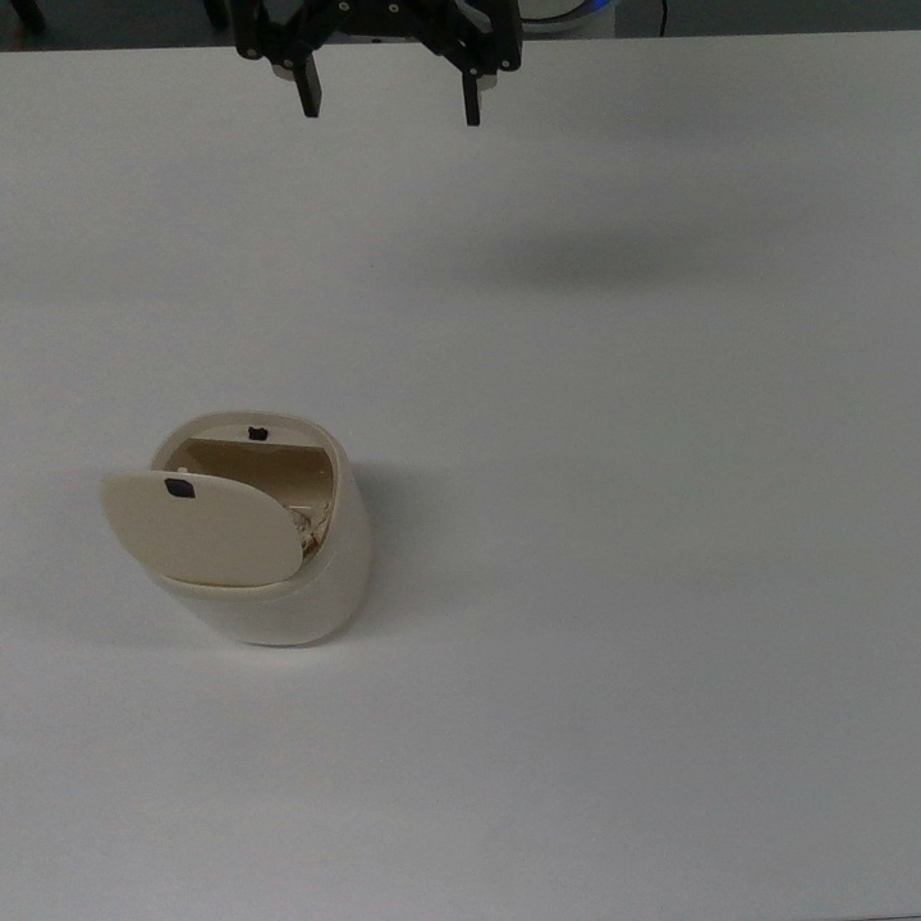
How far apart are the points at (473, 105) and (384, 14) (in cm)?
8.0
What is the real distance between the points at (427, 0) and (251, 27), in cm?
9.7
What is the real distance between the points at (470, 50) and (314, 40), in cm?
8.1
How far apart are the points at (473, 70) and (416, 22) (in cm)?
4.5
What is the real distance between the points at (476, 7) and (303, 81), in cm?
11.5
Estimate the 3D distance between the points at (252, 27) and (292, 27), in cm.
2.9
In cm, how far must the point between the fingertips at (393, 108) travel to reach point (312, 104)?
4.5
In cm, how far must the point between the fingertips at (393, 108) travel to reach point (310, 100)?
4.7
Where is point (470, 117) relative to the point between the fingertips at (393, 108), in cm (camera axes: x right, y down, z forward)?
4.6, 0.8, -0.9
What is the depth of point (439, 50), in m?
0.606
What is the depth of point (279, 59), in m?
0.619
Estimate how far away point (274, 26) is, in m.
0.619
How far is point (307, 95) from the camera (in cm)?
64.4
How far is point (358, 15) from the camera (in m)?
0.593
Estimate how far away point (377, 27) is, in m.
0.600
